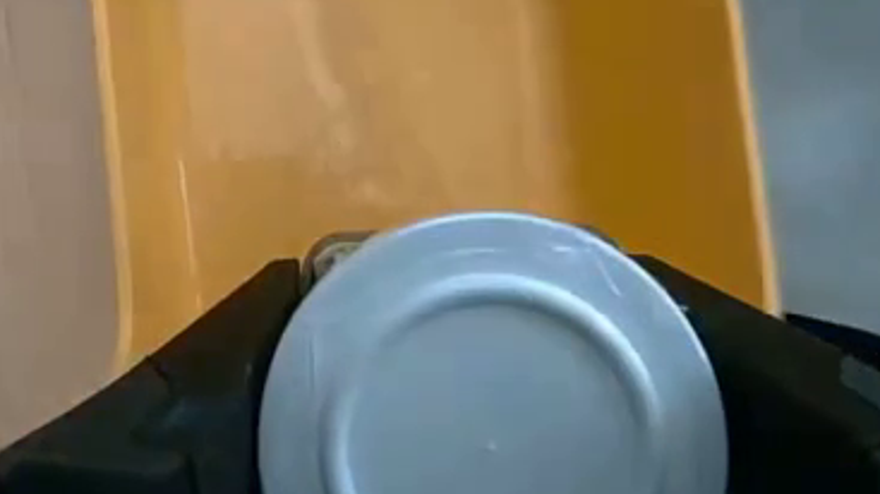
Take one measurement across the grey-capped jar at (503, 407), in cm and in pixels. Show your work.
Real span ≈ 4.4 cm
Endpoints: (262, 407), (722, 407)
Span in the image = 722 − 262 = 460 px
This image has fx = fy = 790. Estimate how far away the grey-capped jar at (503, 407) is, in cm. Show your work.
Distance = focal length × real span / span in the image = 790 × 4.4 / 460 = 7.6 cm
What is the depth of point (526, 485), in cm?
7.2
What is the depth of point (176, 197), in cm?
22.3
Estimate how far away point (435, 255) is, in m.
0.076
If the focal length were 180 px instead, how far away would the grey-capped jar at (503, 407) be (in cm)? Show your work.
Distance = focal length × real span / span in the image = 180 × 4.4 / 460 = 1.7 cm
